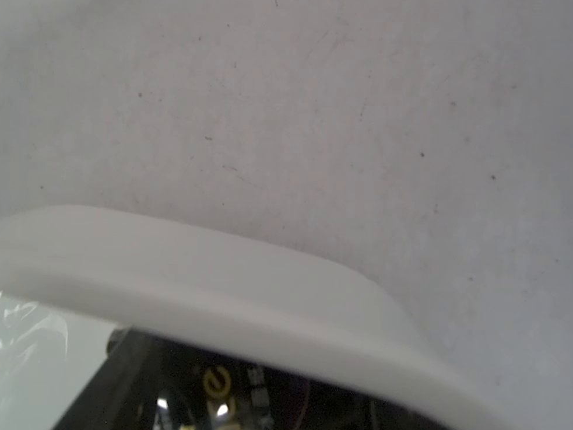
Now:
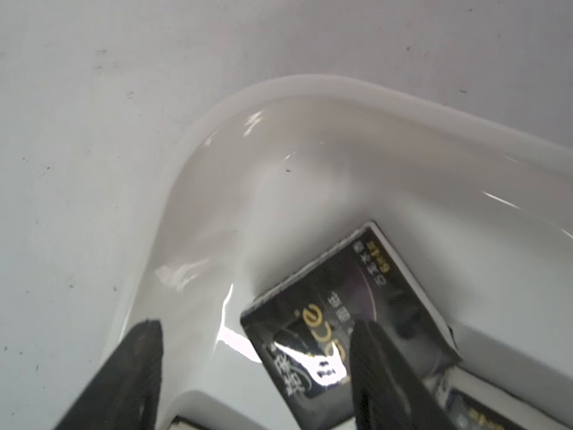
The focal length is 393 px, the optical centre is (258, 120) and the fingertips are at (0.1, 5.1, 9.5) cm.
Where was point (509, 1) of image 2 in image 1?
[239, 23]
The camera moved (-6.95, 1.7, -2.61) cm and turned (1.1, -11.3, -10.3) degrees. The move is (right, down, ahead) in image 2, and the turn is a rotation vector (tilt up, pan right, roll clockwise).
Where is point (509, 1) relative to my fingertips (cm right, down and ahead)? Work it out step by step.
Same point in image 1: (239, 23)
Lens distortion: small
With the camera's turn undone = (239, 23) rotated by (-1.1, 11.3, 10.3) degrees = (334, 35)
Disparity in x = 334 - 509 = -175 px
Pixels from centre = 334 - 258 = 76 px
Depth = (focal length × move right - pixels from centre × move ahead) / disparity = (393 × (-6.95) - 76 × (-2.61)) / (-175) = (-2731.35 - (-198.36)) / (-175) = -2532.99 / (-175) = 14.5 cm
Right of the camera ≈ 9.3 cm
Down from the camera ≈ -4.1 cm
From the fingertips = (right, down, depth) - fingertips = (9.3, -4.1, 14.5) - (0.1, 5.1, 9.5) = (9.2, -9.2, 5.0) cm
Would closing now pinch that exact spot? no
